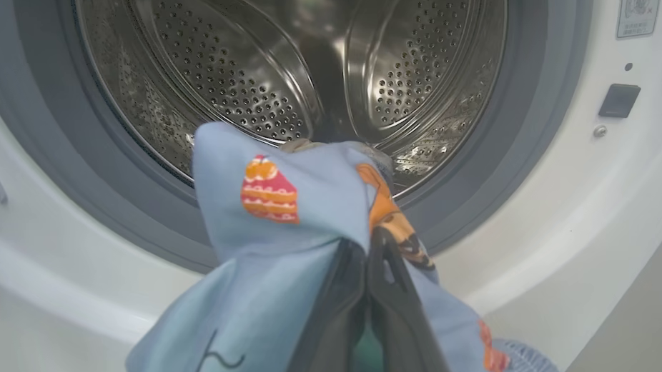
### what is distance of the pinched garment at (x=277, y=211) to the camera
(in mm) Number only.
93

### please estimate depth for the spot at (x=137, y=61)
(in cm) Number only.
49.1

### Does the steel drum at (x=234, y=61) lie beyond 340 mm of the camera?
yes

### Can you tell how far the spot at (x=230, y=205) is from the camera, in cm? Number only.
10.1

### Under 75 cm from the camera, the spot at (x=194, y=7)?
yes

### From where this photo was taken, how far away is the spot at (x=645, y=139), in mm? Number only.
212

